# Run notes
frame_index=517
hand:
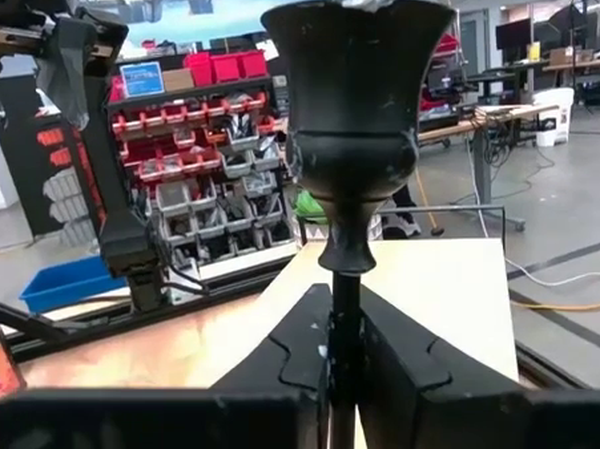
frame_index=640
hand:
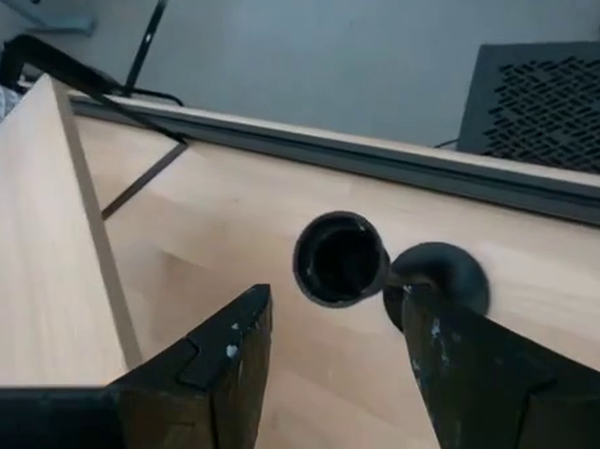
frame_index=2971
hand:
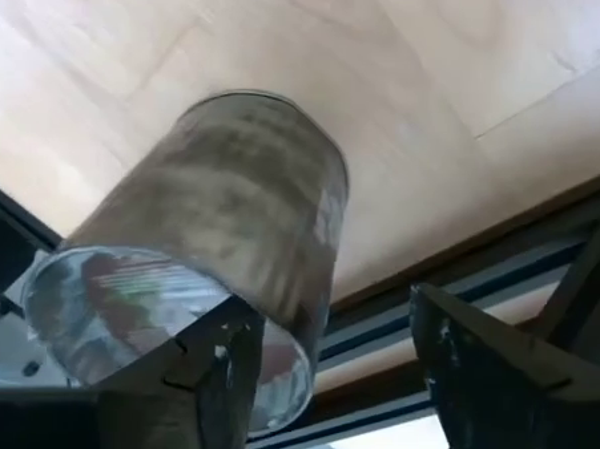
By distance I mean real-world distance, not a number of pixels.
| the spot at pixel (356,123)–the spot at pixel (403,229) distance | 0.05 metres |
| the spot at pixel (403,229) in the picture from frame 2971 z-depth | 0.17 metres |
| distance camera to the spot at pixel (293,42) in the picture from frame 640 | 1.51 metres |
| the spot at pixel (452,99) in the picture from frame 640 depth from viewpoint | 1.18 metres |
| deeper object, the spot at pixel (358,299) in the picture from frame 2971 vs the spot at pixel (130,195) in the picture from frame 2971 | The spot at pixel (358,299) in the picture from frame 2971 |
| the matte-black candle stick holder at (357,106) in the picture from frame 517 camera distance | 0.08 metres |
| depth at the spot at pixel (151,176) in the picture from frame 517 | 2.25 metres |
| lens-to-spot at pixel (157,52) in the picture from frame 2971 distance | 0.15 metres |
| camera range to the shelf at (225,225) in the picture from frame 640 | 0.38 metres |
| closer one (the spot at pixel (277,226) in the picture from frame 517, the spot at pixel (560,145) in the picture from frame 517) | The spot at pixel (277,226) in the picture from frame 517 |
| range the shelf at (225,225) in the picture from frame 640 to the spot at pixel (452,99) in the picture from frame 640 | 1.00 metres |
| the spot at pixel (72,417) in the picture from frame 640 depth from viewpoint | 0.03 metres |
